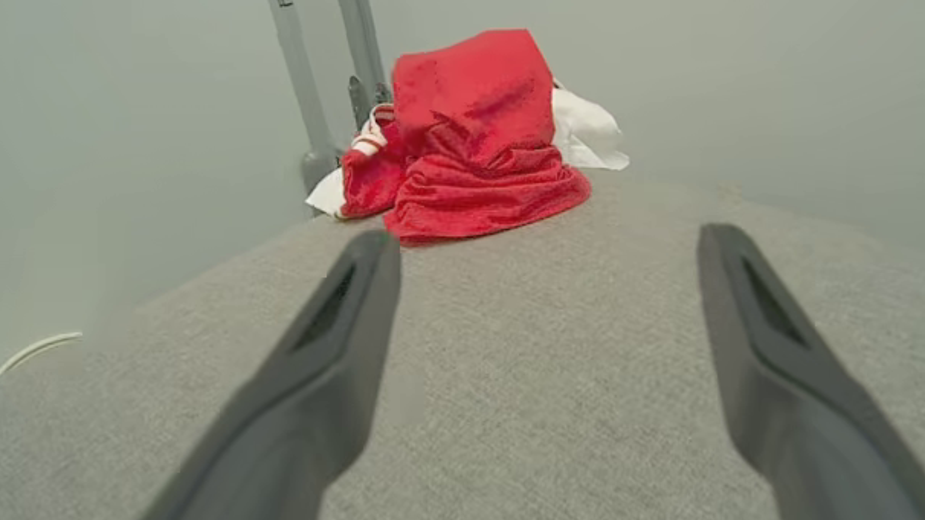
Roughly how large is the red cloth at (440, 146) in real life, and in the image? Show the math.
Real size ≈ 14.9 cm
Edge pixels: (344, 174), (552, 115)
Apparent size = √((552 − 344)² + (174 − 115)²) = 216 px
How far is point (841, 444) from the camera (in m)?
0.074
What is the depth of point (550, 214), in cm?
46.5
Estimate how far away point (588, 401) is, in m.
0.305
